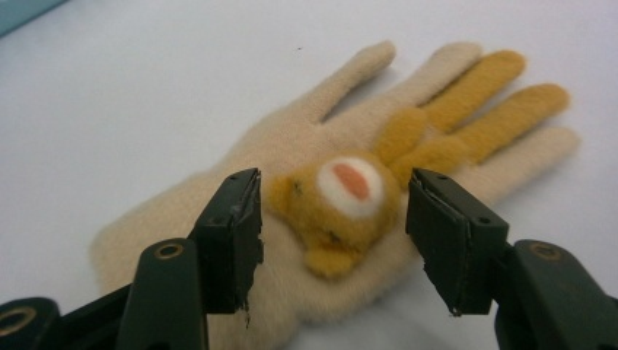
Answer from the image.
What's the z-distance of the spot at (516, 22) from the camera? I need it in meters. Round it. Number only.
0.18
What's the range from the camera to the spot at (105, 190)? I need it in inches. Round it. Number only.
6
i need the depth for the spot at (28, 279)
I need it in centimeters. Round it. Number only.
13
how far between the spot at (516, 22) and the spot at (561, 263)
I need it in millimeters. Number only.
179
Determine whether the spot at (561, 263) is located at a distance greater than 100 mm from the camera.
Nope.
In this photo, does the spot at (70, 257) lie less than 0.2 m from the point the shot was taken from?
Yep.
